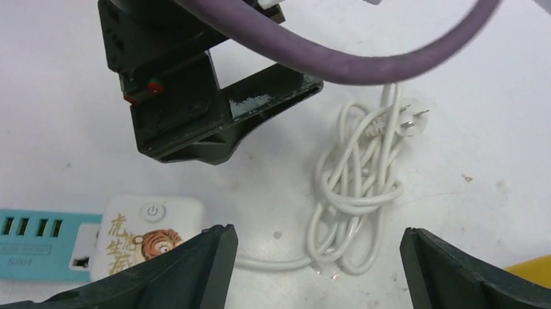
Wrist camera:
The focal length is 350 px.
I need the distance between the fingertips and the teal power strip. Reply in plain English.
From the end effector fingertips to the teal power strip it is 22 cm.
